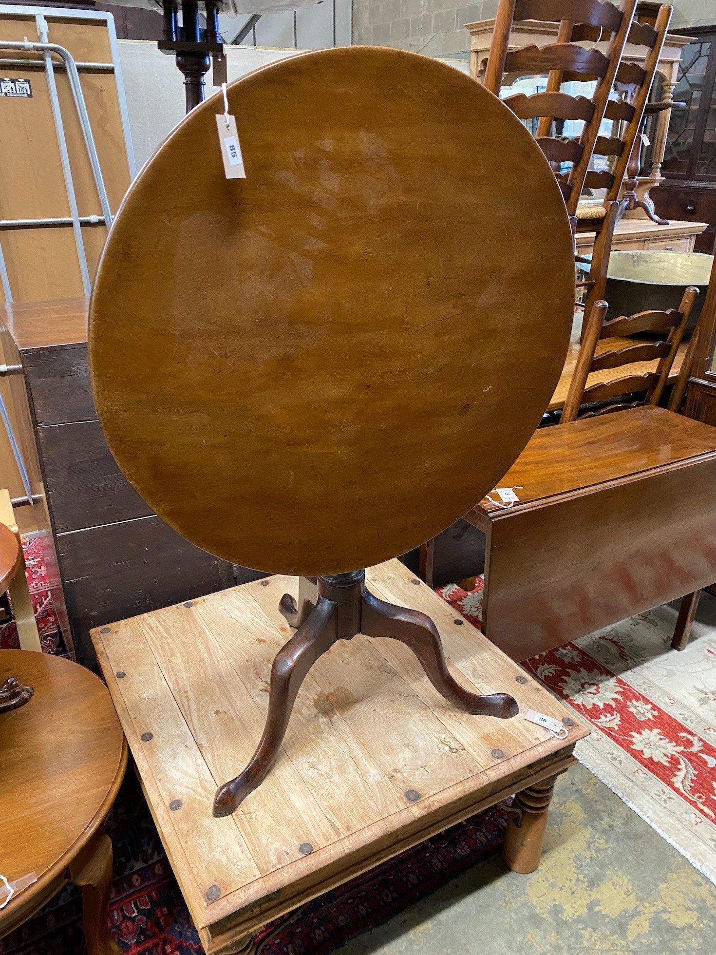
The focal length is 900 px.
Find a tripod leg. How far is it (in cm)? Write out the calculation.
Location: (281, 702)
Edges: (227, 814), (329, 601)
Size in the image = √((329 − 227)² + (814 − 601)²) = 236 px
Actual size ≈ 38.5 cm
Distance from the camera = focal length × actual size / size in the image = 900 × 38.5 / 236 = 146.8 cm
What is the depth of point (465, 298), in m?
1.290
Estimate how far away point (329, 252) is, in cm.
118.0
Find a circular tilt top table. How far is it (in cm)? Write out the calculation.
Location: (330, 334)
Edges: (233, 809), (382, 52)
Size in the image = √((382 − 233)² + (809 − 52)²) = 772 px
Actual size ≈ 104.4 cm
Distance from the camera = focal length × actual size / size in the image = 900 × 104.4 / 772 = 121.7 cm
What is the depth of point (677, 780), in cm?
193.2
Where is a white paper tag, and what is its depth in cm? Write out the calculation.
Location: (230, 147)
Edges: (222, 113), (237, 178)
Size in the image = √((237 − 222)² + (178 − 113)²) = 67 px
Actual size ≈ 8.0 cm
Distance from the camera = focal length × actual size / size in the image = 900 × 8.0 / 67 = 107.5 cm
